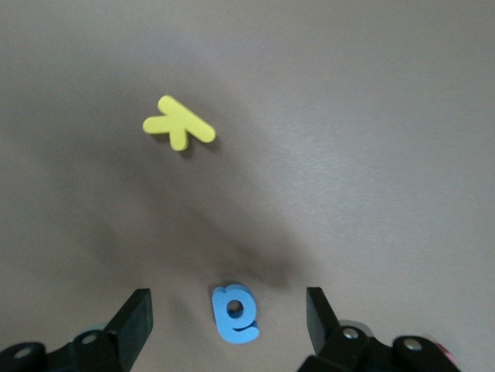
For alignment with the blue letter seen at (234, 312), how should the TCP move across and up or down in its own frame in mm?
3 mm right, then 15 mm down

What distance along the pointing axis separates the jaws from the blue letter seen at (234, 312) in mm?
approx. 9 mm

